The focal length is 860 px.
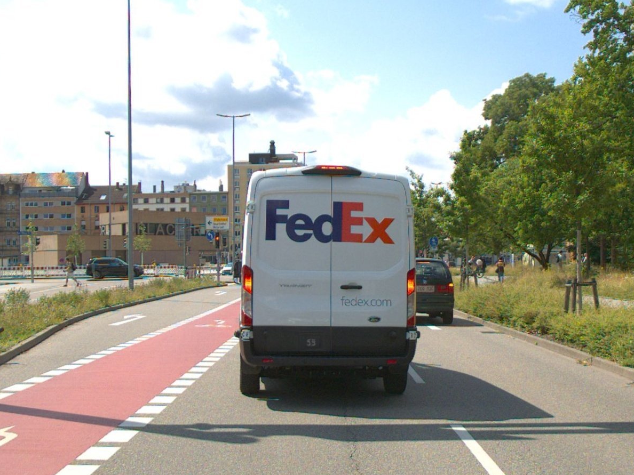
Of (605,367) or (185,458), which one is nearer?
(185,458)

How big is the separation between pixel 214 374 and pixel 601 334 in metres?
6.47

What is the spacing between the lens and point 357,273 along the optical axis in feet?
30.2

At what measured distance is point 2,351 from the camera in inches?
511

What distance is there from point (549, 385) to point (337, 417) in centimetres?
369

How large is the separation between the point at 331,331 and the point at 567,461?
3127mm

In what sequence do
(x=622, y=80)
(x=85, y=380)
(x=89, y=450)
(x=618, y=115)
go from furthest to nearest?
(x=622, y=80)
(x=618, y=115)
(x=85, y=380)
(x=89, y=450)

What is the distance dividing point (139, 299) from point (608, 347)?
22.2 meters

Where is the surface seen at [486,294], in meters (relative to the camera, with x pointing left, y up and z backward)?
(-4.79, -1.53, -24.07)

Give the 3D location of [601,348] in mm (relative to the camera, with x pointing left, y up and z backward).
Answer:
(-4686, -1751, -13954)

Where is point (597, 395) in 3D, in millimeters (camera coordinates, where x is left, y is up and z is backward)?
(-3342, -1798, -10073)

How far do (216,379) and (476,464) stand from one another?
5.40 metres

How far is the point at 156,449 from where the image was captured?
7.11m

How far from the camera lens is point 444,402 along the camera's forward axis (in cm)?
965

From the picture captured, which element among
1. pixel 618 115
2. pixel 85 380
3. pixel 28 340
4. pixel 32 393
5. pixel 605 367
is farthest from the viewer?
pixel 618 115

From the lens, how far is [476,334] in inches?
767

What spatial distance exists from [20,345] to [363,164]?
8.05 meters

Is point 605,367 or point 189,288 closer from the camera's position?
point 605,367

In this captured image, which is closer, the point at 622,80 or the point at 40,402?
the point at 40,402

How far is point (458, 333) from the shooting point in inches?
771

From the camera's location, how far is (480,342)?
1732cm

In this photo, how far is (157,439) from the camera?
755 centimetres

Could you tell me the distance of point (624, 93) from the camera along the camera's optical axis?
44.3 m
